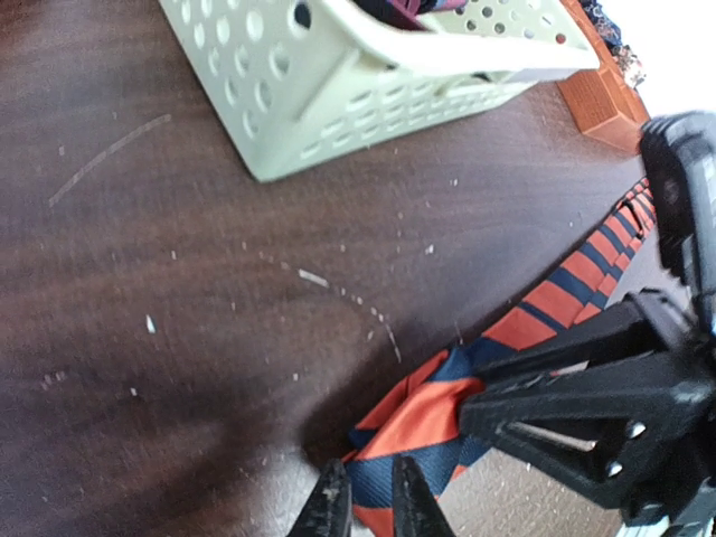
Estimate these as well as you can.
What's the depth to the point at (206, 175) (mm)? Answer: 123 mm
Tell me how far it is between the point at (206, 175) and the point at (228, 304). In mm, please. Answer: 48 mm
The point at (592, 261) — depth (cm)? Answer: 25 cm
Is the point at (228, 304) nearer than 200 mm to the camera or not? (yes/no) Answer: Yes
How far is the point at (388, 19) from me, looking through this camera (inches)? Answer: 5 in
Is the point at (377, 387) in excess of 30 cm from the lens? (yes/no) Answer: No
